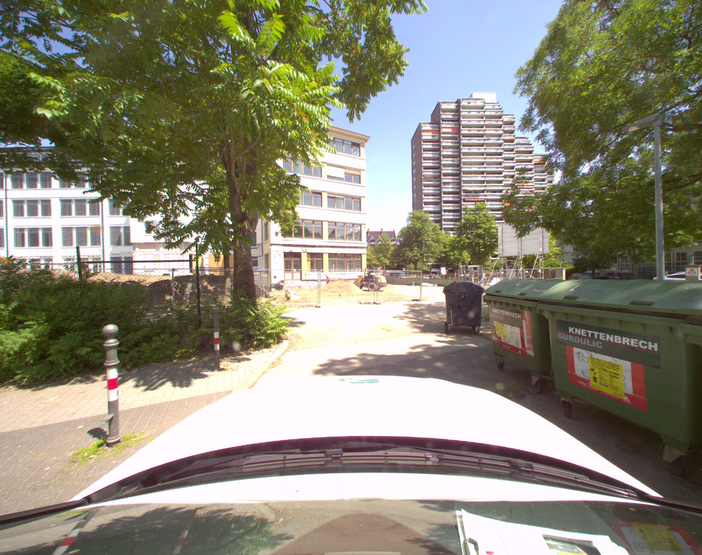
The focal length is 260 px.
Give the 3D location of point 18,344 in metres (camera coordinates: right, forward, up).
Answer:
(-4.82, 3.75, -0.97)

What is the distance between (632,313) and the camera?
2135 mm

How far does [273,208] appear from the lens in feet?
16.5

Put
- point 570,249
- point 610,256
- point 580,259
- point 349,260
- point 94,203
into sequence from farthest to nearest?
point 570,249 > point 580,259 > point 610,256 > point 349,260 > point 94,203

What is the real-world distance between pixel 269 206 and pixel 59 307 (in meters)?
3.76

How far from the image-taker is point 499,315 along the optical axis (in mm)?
4028

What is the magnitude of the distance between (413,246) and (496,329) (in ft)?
139

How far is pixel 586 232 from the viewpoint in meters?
12.8

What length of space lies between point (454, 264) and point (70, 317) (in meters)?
67.8

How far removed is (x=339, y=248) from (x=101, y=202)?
30.3 m

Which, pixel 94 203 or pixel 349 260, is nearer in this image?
pixel 94 203

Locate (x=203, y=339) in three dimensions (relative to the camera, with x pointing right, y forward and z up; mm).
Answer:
(-3252, 5592, -1340)

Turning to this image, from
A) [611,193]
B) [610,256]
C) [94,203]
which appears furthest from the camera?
[610,256]

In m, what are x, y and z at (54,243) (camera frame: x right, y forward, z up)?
(-42.04, 36.63, 4.44)

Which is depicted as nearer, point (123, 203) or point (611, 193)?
point (123, 203)

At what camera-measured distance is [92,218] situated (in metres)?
36.6

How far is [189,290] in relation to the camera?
1380 centimetres

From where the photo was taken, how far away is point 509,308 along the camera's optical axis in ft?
12.5

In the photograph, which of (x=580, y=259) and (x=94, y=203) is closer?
(x=94, y=203)

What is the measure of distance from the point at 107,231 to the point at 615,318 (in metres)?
51.0

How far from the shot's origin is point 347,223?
36.3 meters

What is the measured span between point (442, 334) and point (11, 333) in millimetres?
8360

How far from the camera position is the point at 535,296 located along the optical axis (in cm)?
300
